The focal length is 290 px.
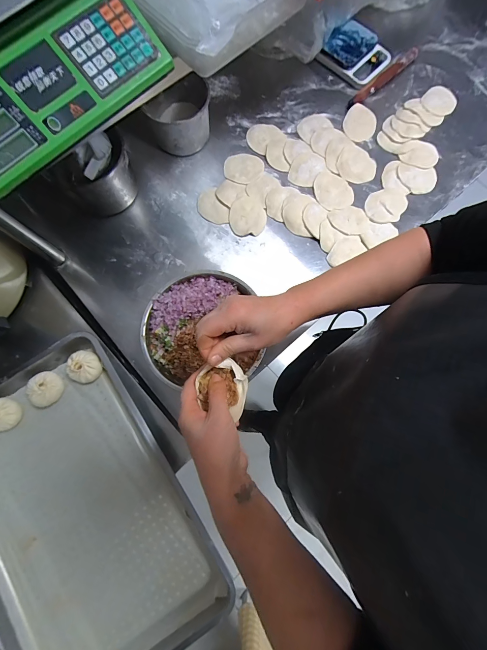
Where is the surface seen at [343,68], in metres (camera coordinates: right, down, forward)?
(0.270, -0.688, 0.772)

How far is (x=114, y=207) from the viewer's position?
2.201ft

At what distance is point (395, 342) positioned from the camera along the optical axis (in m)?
0.257

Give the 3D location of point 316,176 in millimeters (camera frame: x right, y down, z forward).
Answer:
(183, -369, 715)

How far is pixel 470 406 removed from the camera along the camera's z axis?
184mm

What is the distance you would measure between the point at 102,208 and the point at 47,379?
395 mm

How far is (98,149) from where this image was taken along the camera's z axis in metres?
0.567

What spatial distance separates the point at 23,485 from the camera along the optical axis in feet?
1.908

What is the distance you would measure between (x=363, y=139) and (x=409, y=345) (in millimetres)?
738

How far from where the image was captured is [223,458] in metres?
0.309

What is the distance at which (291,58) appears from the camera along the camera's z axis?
0.790 metres

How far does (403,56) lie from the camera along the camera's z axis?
0.778 metres

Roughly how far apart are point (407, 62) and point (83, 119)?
87.4cm

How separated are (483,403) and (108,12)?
0.648m

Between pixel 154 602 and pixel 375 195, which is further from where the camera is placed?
pixel 375 195

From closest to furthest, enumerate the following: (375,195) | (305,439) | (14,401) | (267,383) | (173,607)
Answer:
(305,439) → (173,607) → (14,401) → (375,195) → (267,383)

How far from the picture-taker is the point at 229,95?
778mm

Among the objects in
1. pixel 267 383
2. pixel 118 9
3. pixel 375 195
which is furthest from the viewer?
pixel 267 383

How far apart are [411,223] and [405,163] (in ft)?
0.529

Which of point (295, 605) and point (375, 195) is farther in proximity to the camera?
point (375, 195)

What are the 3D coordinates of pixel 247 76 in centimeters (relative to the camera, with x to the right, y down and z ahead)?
(1.1, -70.5, 81.4)

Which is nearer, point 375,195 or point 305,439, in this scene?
point 305,439

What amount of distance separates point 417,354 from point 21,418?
0.724 m
